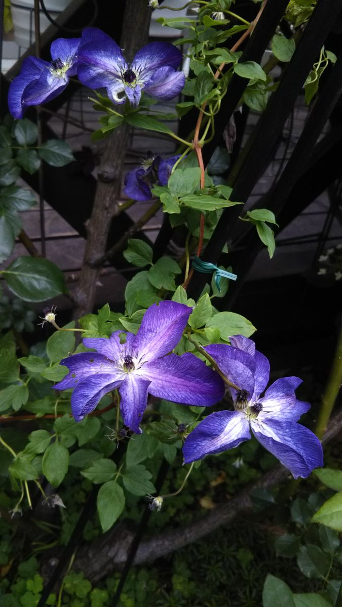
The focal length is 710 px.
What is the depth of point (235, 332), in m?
0.414
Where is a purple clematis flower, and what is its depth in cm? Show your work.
Location: (141, 367)
Edges: (55, 386), (197, 358)
Size in the image = sqrt((197 - 55)^2 + (386 - 358)^2) = 145 px
True size: about 7.7 cm
Distance from the camera = focal length * true size / size in the image = 710 * 7.7 / 145 = 37.7 cm
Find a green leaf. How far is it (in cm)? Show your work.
Location: (109, 504)
Edges: (106, 530), (113, 480)
Size in the image = sqrt((113 - 106)^2 + (530 - 480)^2) = 50 px
True size: about 3.6 cm
Distance from the camera = focal length * true size / size in the image = 710 * 3.6 / 50 = 51.1 cm
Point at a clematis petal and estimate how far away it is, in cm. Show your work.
Location: (183, 380)
Edges: (138, 369), (224, 391)
Size in the image = sqrt((224 - 138)^2 + (391 - 369)^2) = 89 px
True size: about 4.6 cm
Distance from the camera = focal length * true size / size in the image = 710 * 4.6 / 89 = 36.7 cm
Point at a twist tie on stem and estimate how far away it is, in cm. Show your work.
Location: (212, 269)
Edges: (193, 261), (235, 279)
Size in the image = sqrt((235 - 193)^2 + (279 - 261)^2) = 46 px
True size: about 2.9 cm
Distance from the camera = focal length * true size / size in the image = 710 * 2.9 / 46 = 44.8 cm
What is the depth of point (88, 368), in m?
0.383
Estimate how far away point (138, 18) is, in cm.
51.7
